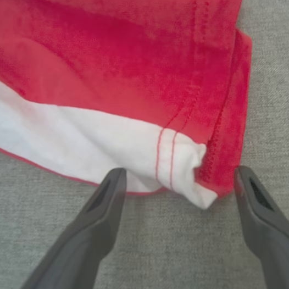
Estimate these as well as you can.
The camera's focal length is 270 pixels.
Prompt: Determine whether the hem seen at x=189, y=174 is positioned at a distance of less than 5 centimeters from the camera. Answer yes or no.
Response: no

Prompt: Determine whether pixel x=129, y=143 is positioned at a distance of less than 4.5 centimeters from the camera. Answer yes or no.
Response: no

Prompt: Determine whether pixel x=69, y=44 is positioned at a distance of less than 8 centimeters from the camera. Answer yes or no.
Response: no

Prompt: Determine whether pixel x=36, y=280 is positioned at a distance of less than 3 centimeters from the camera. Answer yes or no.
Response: no

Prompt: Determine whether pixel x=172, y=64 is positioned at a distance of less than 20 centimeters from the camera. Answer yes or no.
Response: yes

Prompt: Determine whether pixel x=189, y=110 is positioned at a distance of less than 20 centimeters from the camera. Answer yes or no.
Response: yes

